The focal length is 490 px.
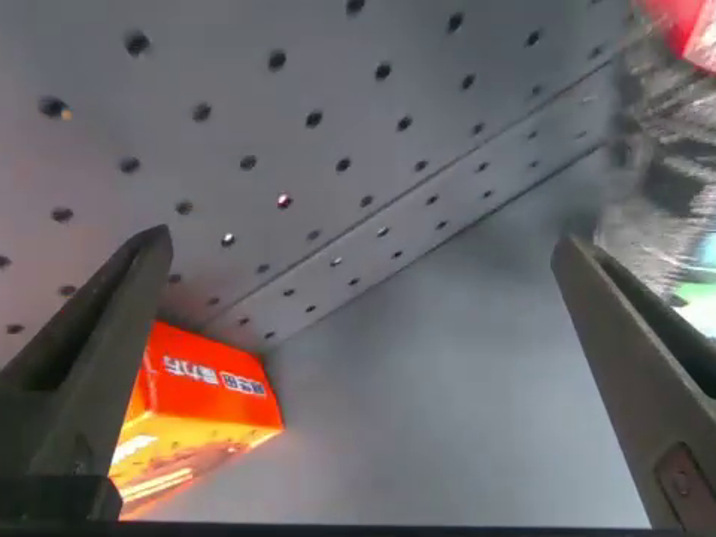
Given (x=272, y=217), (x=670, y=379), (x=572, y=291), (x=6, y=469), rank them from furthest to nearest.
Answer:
(x=272, y=217)
(x=572, y=291)
(x=670, y=379)
(x=6, y=469)

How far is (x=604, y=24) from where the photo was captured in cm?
18.6

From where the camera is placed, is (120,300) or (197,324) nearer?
(120,300)

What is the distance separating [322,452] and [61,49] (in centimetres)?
18.5

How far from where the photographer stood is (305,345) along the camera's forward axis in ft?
0.81

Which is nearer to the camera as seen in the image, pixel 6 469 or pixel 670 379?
pixel 6 469

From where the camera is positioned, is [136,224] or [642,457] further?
[136,224]

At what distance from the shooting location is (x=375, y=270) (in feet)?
0.79

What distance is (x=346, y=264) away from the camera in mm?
226

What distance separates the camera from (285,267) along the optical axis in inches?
8.15

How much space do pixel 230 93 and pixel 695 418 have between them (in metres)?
0.13

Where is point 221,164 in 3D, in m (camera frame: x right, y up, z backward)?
(-0.043, 0.033, -0.153)

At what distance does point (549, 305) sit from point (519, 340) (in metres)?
0.02

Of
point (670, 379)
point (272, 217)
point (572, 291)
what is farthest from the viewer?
point (272, 217)

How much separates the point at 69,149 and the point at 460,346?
0.17 metres

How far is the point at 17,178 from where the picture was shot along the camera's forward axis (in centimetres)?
12.5

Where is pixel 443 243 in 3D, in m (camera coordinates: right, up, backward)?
(0.043, 0.012, -0.251)

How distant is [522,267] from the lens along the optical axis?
9.17 inches

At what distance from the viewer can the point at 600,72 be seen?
0.675ft

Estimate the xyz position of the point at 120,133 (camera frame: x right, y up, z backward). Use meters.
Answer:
(-0.065, 0.037, -0.130)

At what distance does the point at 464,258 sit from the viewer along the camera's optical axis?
0.24m

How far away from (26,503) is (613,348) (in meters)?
0.10

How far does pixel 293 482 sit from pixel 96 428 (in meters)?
0.16
